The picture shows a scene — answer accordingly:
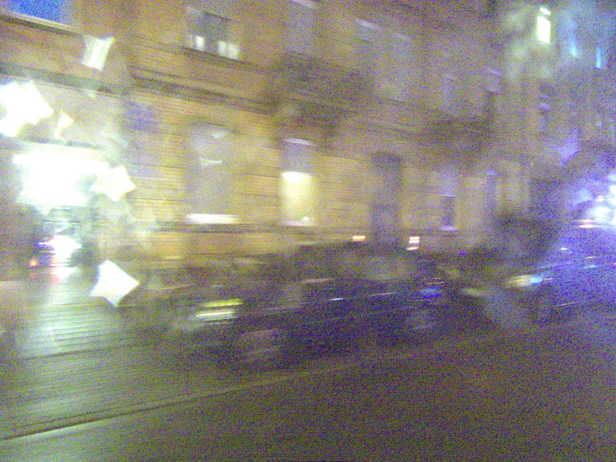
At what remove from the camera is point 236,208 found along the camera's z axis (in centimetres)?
897

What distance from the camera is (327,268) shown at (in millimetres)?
4638

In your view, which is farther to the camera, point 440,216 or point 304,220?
point 440,216

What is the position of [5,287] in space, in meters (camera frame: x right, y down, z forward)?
(-5.49, 0.98, 7.04)

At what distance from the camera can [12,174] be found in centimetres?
710

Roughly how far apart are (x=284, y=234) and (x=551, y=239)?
5.76 m

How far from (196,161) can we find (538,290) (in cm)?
738

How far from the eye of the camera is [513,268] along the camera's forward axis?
6777 millimetres

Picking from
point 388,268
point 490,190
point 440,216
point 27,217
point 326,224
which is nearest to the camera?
point 388,268

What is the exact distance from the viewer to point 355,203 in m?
10.5

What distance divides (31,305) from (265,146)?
5621 mm

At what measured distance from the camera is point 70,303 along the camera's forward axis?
727 centimetres

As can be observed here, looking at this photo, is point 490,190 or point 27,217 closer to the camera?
point 27,217

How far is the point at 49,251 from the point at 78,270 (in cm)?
623

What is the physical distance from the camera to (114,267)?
7530 millimetres

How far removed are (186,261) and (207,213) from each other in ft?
3.82

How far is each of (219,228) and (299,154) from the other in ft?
9.31

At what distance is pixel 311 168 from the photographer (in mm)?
10046

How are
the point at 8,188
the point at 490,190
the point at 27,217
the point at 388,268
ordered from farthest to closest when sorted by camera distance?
the point at 490,190 > the point at 27,217 > the point at 8,188 > the point at 388,268

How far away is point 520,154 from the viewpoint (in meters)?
14.1

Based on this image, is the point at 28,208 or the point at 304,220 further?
the point at 304,220

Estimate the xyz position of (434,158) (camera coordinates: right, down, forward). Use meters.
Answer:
(4.02, -2.19, 11.89)

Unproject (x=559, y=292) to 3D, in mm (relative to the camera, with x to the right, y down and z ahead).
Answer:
(4884, 1135, 7190)
